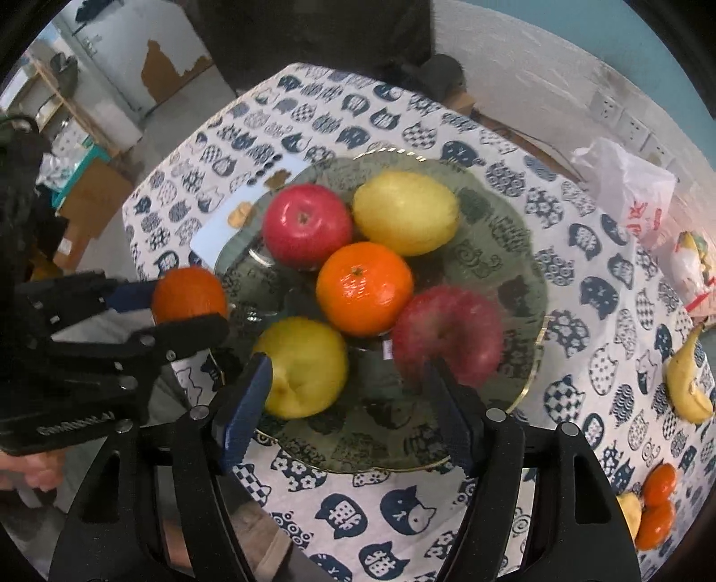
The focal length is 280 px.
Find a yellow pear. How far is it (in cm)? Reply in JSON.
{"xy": [405, 213], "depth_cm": 17.9}
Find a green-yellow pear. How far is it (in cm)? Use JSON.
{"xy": [304, 365], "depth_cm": 15.7}
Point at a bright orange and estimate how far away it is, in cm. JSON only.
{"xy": [365, 287], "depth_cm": 16.9}
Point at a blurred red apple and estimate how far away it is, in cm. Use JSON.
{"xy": [448, 334], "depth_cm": 14.1}
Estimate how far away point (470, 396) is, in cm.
8.1
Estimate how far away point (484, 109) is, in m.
0.659
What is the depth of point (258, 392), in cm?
9.4
